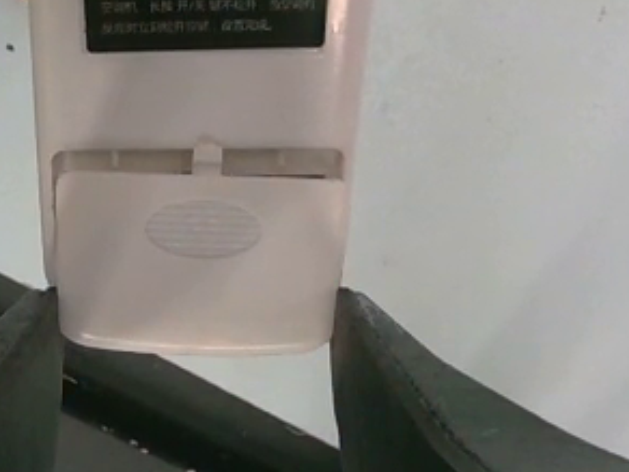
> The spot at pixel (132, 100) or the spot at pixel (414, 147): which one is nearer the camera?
the spot at pixel (132, 100)
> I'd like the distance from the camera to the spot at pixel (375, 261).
14.0 inches
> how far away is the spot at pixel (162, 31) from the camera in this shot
4.9 inches
